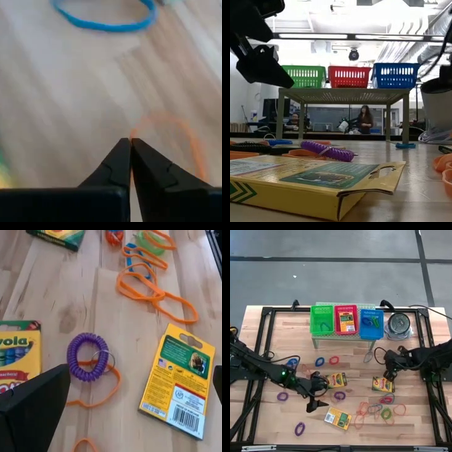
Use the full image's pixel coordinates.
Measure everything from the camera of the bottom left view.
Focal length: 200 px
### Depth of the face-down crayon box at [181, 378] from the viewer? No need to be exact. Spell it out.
Twenty-three centimetres.

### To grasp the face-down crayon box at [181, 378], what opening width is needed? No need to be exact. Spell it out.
Seven centimetres.

